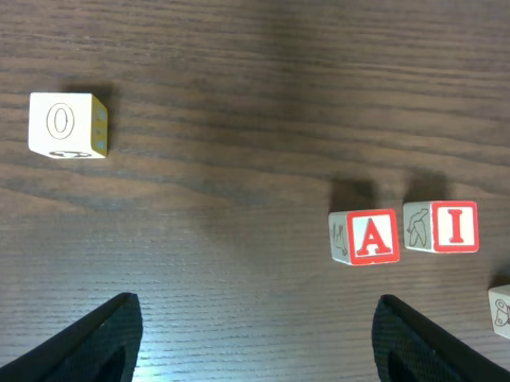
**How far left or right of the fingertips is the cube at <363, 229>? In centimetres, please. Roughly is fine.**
6 to the right

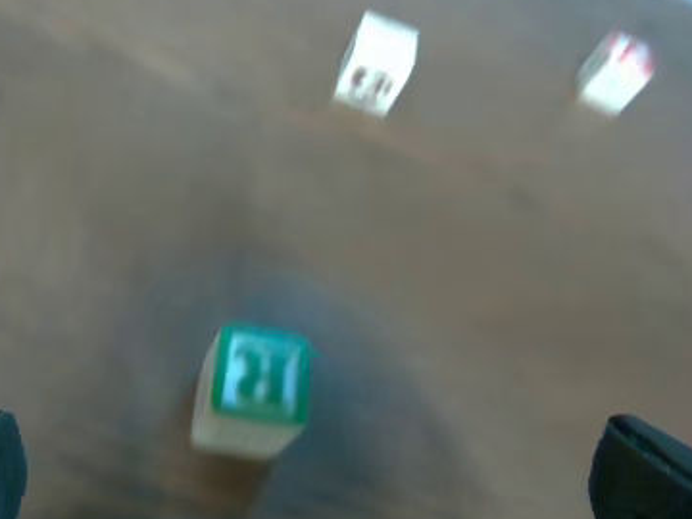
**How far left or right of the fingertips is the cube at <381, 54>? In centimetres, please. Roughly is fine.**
4 to the right

